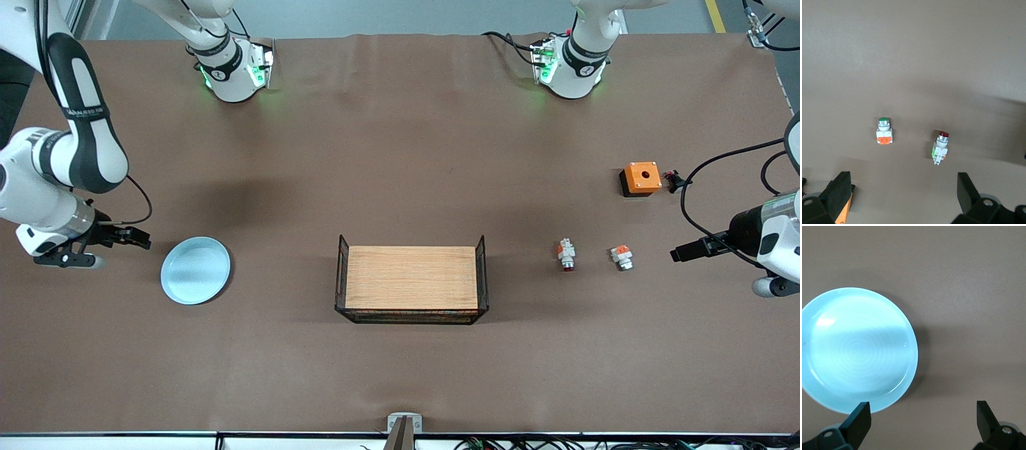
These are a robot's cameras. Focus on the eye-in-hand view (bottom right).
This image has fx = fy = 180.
Quick one: fingertip distance to the pale blue plate @ column 853, row 349? Give it in m. Just the number.
Answer: 0.166
